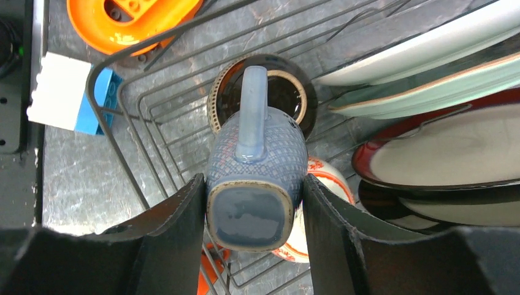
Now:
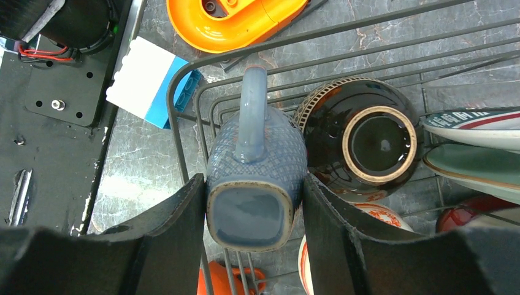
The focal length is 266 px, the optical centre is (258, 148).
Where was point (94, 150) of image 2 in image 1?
[27, 175]
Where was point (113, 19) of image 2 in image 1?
[16, 41]
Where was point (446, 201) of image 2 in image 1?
[359, 140]
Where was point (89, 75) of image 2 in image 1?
[3, 100]
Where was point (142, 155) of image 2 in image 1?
[82, 167]
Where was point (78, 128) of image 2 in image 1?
[4, 156]
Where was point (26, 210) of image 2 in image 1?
out of view
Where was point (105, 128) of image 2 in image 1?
[35, 150]
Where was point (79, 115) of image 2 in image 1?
[2, 142]
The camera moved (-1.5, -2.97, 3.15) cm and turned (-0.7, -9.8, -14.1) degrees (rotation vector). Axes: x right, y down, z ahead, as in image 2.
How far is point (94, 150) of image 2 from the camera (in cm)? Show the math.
Same point in image 1: (27, 175)
Lens distortion: small
Without the rotation = (27, 175) rotated by (0.7, 9.8, 14.1) degrees = (97, 124)
Parallax in y = 124 - 150 = -26 px
Pixels from centre = 124 - 148 = -24 px
Depth = (focal length * move down - pixels from centre * move ahead) / parallax = (266 * (-2.97) - (-24) * 3.15) / (-26) = (-790.02 - (-75.6)) / (-26) = -714.42 / (-26) = 27.5 cm
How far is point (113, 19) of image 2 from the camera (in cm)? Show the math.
Same point in image 1: (16, 41)
Lens distortion: small
Without the rotation = (16, 41) rotated by (0.7, 9.8, 14.1) degrees = (116, 5)
Parallax in y = 5 - 19 = -14 px
Pixels from centre = 5 - 148 = -143 px
Depth = (focal length * move down - pixels from centre * move ahead) / parallax = (266 * (-2.97) - (-143) * 3.15) / (-14) = (-790.02 - (-450.45)) / (-14) = -339.57 / (-14) = 24.3 cm
